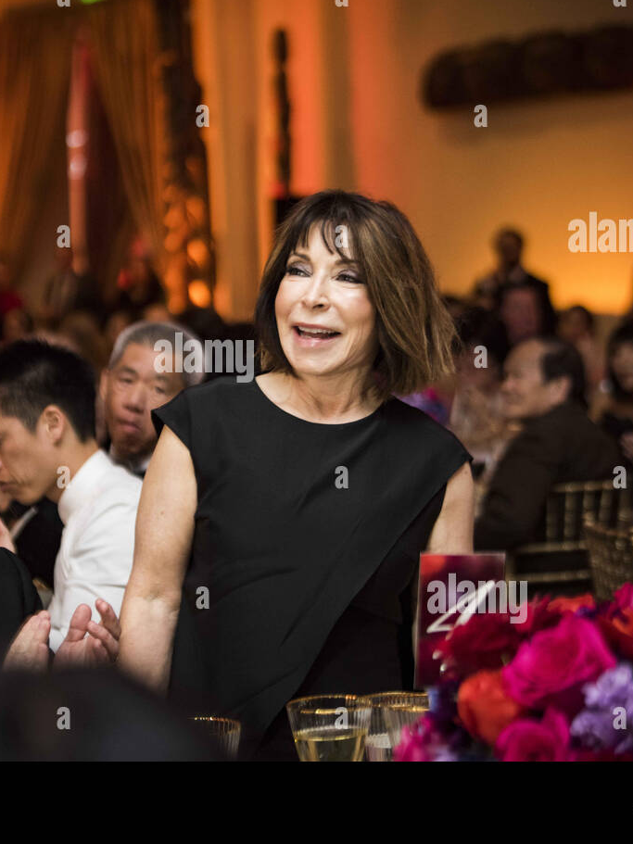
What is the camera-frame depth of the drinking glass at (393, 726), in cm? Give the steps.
Edge pixels: (390, 691), (390, 760)
Physical size parallel to the image plane ≈ 9.2 cm
Size in the image = 760 - 691 = 69 px
Focal length ≈ 1260 px
Depth = focal length · physical size / size in the image = 1260 · 9.2 / 69 = 168.0 cm
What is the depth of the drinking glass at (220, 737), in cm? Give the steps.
Edge pixels: (195, 716), (236, 758)
Physical size parallel to the image plane ≈ 7.5 cm
Size in the image = √((236 - 195)² + (758 - 716)²) = 59 px
Depth = focal length · physical size / size in the image = 1260 · 7.5 / 59 = 160.2 cm
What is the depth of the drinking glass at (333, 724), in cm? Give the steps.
Edge pixels: (287, 713), (371, 713)
Physical size parallel to the image plane ≈ 11.1 cm
Size in the image = 371 - 287 = 84 px
Depth = focal length · physical size / size in the image = 1260 · 11.1 / 84 = 166.5 cm
